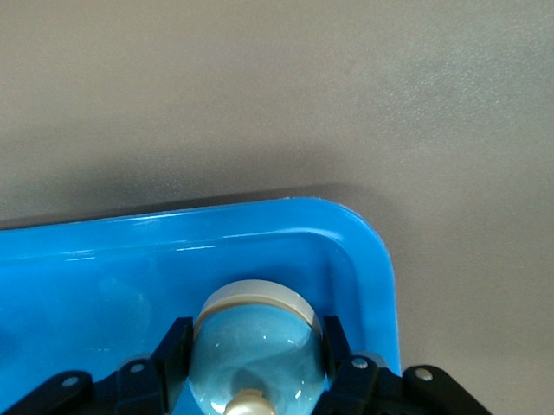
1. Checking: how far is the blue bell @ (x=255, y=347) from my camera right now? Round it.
12 cm.
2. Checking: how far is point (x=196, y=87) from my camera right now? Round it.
16 cm.
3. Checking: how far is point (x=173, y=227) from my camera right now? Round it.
14 cm.
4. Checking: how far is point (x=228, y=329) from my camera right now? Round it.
13 cm.
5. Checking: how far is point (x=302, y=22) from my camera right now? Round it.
15 cm.
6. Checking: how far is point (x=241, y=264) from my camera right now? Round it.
17 cm.
